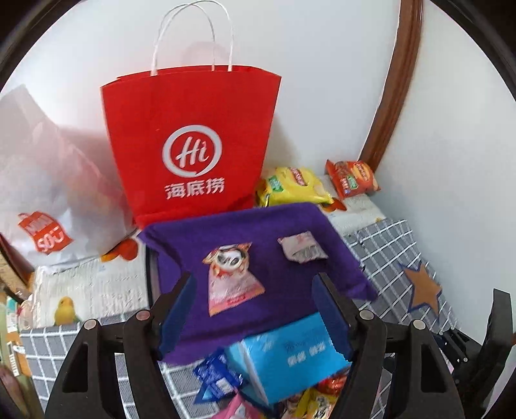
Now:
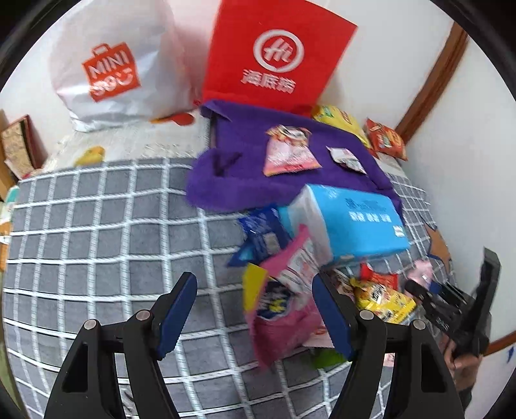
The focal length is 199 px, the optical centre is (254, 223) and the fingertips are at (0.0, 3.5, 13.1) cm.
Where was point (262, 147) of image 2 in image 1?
[205, 273]
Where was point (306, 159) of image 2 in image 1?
[247, 287]
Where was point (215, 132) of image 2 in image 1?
[157, 269]
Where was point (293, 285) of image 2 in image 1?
out of view
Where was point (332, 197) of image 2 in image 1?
[268, 350]
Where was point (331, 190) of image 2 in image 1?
[266, 340]
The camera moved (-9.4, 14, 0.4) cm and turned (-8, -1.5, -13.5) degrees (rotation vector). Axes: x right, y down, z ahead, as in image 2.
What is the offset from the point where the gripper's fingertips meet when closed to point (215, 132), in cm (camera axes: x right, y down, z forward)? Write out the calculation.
Match in image 1: (157, 269)
Lens distortion: too large to triangulate
Estimated depth ≈ 28.8 cm
Right of the camera ≈ -6.1 cm
Down from the camera ≈ -14.6 cm
From the fingertips = (right, down, depth) - fingertips = (-6.1, -14.6, 28.8) - (0.0, 3.5, 13.1) = (-6.1, -18.1, 15.7) cm
Between the fingers? no
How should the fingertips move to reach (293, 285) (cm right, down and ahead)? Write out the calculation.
Match in image 1: out of view, so can't triangulate
Estimated depth ≈ 12.7 cm
Right of the camera ≈ 2.6 cm
Down from the camera ≈ 4.1 cm
From the fingertips = (right, down, depth) - fingertips = (2.6, 4.1, 12.7) - (0.0, 3.5, 13.1) = (2.6, 0.6, -0.4) cm
Between the fingers? maybe
